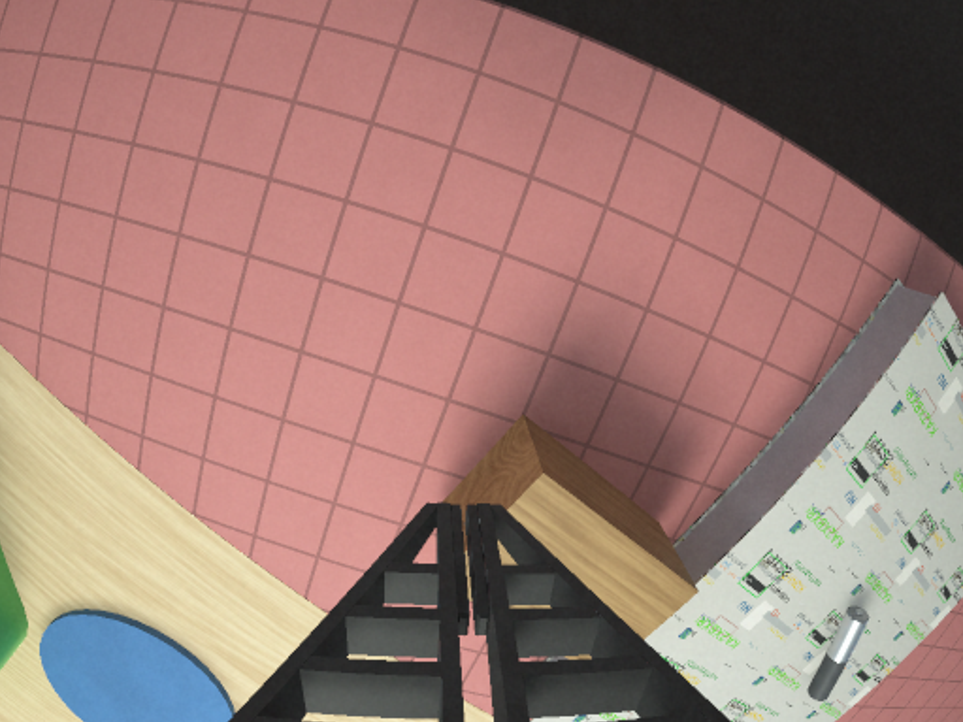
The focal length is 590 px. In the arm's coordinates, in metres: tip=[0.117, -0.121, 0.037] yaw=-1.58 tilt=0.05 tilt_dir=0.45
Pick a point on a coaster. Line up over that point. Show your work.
Coaster: pixel (134, 685)
Going straight down, the gripper lands at: (453, 364)
Error right in the picture ~ -0.138 m
Error up in the picture ~ -0.154 m
Picture right, in the arm's axes = (cos(yaw), sin(yaw)) = (cos(-1.58), sin(-1.58)) = (-0.009, -1.000)
Picture up, in the arm's axes = (-sin(yaw), cos(yaw)) = (1.000, -0.009)
Move = error right * picture right + error up * picture up = -0.138 * (-0.009, -1.000) + (-0.154) * (1.000, -0.009) = (-0.153, 0.139) m
New position = tip + move = (0.117, -0.121) + (-0.153, 0.139) = (-0.036, 0.018) m
Length of the move = sqrt((-0.153)**2 + 0.139**2) = 0.207 m
Lined up before moving (within 0.02 m)? 0.207 >= 0.02, so no
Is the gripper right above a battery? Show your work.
Battery: pixel (839, 653)
Going straight down, the gripper lands at: (453, 364)
Error right in the picture ~ 0.157 m
Error up in the picture ~ -0.099 m
Picture right, in the arm's axes = (cos(yaw), sin(yaw)) = (cos(-1.58), sin(-1.58)) = (-0.009, -1.000)
Picture up, in the arm's axes = (-sin(yaw), cos(yaw)) = (1.000, -0.009)
Move = error right * picture right + error up * picture up = 0.157 * (-0.009, -1.000) + (-0.099) * (1.000, -0.009) = (-0.100, -0.156) m
New position = tip + move = (0.117, -0.121) + (-0.100, -0.156) = (0.017, -0.277) m
Length of the move = sqrt((-0.100)**2 + (-0.156)**2) = 0.185 m
Lined up (within 0.02 m)? 0.185 >= 0.02, so no
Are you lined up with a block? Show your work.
Block: pixel (581, 526)
Going straight down, the gripper lands at: (453, 364)
Error right in the picture ~ 0.034 m
Error up in the picture ~ -0.031 m
Picture right, in the arm's axes = (cos(yaw), sin(yaw)) = (cos(-1.58), sin(-1.58)) = (-0.009, -1.000)
Picture up, in the arm's axes = (-sin(yaw), cos(yaw)) = (1.000, -0.009)
Move = error right * picture right + error up * picture up = 0.034 * (-0.009, -1.000) + (-0.031) * (1.000, -0.009) = (-0.031, -0.034) m
New position = tip + move = (0.117, -0.121) + (-0.031, -0.034) = (0.086, -0.155) m
Length of the move = sqrt((-0.031)**2 + (-0.034)**2) = 0.046 m
Lined up (within 0.02 m)? 0.046 >= 0.02, so no
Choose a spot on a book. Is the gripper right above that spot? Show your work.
Book: pixel (845, 528)
Going straight down, the gripper lands at: (453, 364)
Error right in the picture ~ 0.139 m
Error up in the picture ~ -0.045 m
Picture right, in the arm's axes = (cos(yaw), sin(yaw)) = (cos(-1.58), sin(-1.58)) = (-0.009, -1.000)
Picture up, in the arm's axes = (-sin(yaw), cos(yaw)) = (1.000, -0.009)
Move = error right * picture right + error up * picture up = 0.139 * (-0.009, -1.000) + (-0.045) * (1.000, -0.009) = (-0.046, -0.139) m
New position = tip + move = (0.117, -0.121) + (-0.046, -0.139) = (0.071, -0.260) m
Length of the move = sqrt((-0.046)**2 + (-0.139)**2) = 0.146 m
Lined up (within 0.02 m)? 0.146 >= 0.02, so no
